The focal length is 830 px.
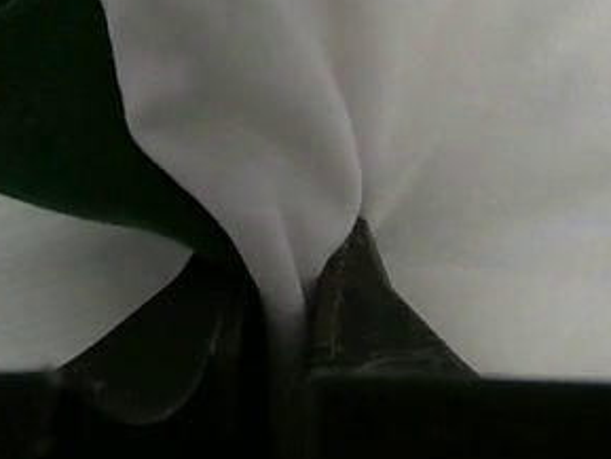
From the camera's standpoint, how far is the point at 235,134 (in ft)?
0.473

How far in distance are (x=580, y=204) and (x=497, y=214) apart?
0.017 m

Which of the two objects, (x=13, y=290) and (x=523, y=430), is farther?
(x=13, y=290)

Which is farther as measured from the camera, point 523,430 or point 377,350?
point 377,350

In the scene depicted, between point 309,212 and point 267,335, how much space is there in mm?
39

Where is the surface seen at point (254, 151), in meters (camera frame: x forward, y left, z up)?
(0.146, 0.009, 0.014)

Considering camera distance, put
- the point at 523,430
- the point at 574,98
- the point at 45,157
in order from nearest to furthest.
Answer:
the point at 523,430
the point at 45,157
the point at 574,98

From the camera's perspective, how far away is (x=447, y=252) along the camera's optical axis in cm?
16.3

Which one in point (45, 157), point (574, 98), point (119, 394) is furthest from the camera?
point (574, 98)

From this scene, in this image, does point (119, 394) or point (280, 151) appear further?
point (280, 151)

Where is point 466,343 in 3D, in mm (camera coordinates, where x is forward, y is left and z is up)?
(168, -32, -22)

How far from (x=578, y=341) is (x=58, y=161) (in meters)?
0.108

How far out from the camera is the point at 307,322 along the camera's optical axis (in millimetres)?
117

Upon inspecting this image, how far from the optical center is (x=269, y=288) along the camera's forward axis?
0.112m

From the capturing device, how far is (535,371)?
0.171 meters

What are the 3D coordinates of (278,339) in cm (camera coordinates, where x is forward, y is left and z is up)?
(11.6, 0.4, -1.5)

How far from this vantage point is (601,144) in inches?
6.25

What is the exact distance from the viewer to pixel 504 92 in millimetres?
153

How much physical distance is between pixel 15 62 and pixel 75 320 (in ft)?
0.160

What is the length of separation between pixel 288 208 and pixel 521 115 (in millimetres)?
49

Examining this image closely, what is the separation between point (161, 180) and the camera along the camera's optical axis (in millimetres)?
136

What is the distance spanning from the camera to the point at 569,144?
0.158 m

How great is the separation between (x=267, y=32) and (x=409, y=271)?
0.179ft
